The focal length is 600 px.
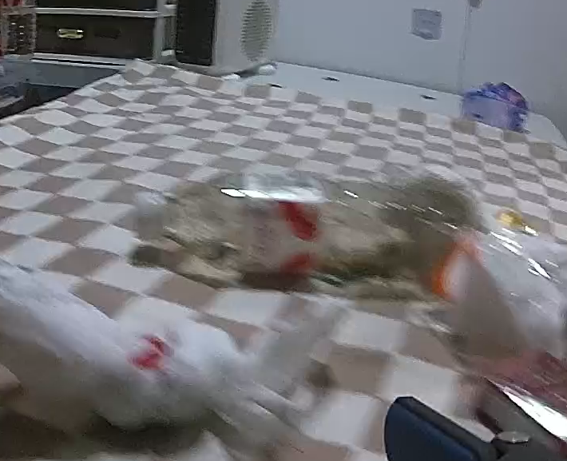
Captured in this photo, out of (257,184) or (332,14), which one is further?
(332,14)

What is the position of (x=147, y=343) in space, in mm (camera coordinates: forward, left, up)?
(261, 61, -51)

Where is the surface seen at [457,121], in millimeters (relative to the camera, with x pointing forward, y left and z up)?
(855, -260, 161)

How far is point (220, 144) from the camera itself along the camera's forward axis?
669mm

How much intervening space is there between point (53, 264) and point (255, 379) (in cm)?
19.5

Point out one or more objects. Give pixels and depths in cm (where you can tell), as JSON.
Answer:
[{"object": "red foil wrapper", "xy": [557, 399], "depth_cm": 27.6}, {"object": "crumpled white wrapper", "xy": [110, 359], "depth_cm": 24.5}, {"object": "clear plastic bottle", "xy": [302, 232]}, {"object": "white heater", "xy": [226, 8], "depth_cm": 90.1}]

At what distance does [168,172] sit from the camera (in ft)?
1.863

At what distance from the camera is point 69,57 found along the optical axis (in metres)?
1.063

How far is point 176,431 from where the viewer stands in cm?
26.9

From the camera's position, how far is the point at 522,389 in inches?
11.48

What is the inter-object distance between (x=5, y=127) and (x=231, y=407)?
501 millimetres

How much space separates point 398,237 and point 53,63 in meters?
0.834

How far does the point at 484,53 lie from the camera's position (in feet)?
3.635

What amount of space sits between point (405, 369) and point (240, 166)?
1.085ft

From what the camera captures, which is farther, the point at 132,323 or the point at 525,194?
the point at 525,194

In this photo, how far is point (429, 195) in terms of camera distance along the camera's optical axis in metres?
0.422

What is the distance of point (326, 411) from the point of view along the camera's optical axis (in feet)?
0.974

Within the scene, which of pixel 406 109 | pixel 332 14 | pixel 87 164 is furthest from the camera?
pixel 332 14
